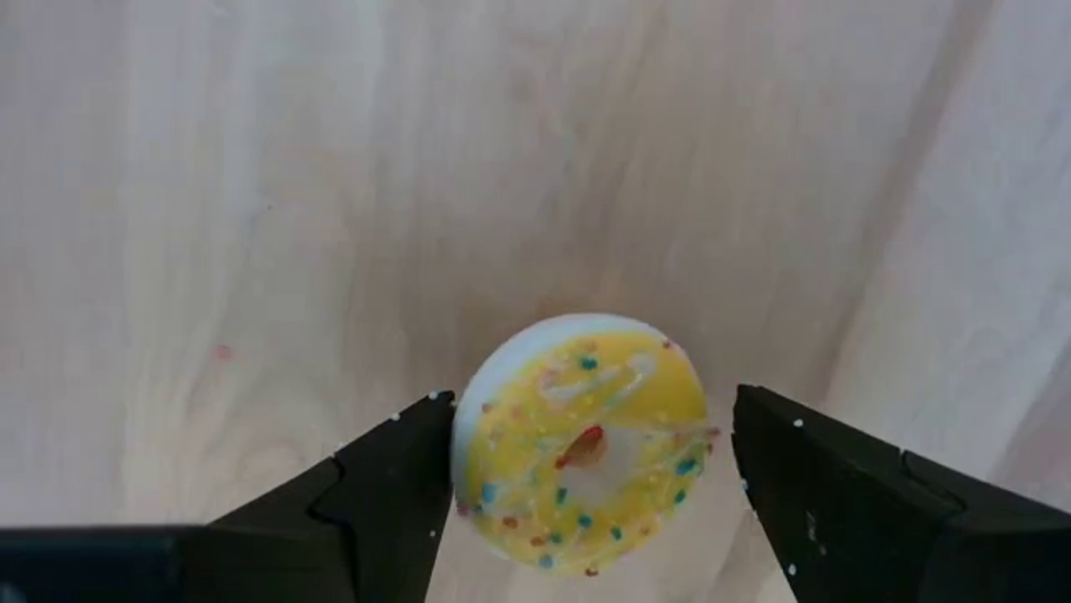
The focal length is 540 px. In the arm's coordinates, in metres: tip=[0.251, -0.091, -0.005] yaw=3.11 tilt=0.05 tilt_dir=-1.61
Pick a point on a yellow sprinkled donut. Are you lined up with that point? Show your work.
Yellow sprinkled donut: at (581, 434)
Spot straight below the gripper: (590, 401)
Offset right in the picture ≈ -0.003 m
Offset up in the picture ≈ 0.004 m
Picture right, in the arm's axes = (cos(yaw), sin(yaw)) = (cos(3.11), sin(3.11)) = (-1.000, 0.032)
Picture up, in the arm's axes = (-sin(yaw), cos(yaw)) = (-0.032, -1.000)
Move = offset right * picture right + offset up * picture up = -0.003 * (-1.000, 0.032) + 0.004 * (-0.032, -1.000) = (0.003, -0.004) m
Goal = tip + move = (0.251, -0.091) + (0.003, -0.004) = (0.254, -0.095) m
Length of the move = sqrt(0.003^2 + (-0.004)^2) = 0.005 m
Lined up (within 0.02 m)? 0.005 < 0.02, so yes
